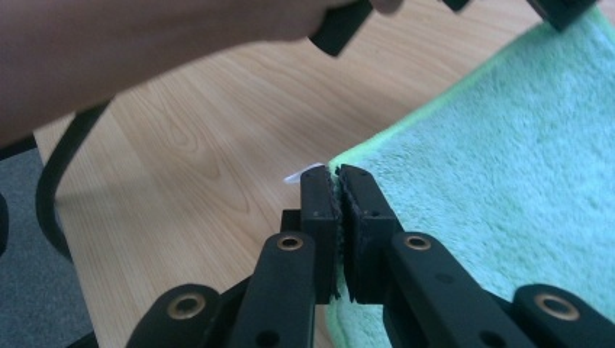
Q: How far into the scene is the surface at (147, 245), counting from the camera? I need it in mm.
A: 193 mm.
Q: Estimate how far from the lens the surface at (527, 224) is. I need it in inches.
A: 6.9 in.
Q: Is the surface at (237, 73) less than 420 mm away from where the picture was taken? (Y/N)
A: Y.
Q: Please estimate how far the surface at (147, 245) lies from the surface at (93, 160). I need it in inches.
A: 4.2 in.
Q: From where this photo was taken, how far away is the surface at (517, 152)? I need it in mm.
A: 184 mm.
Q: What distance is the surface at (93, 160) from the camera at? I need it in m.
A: 0.250 m.
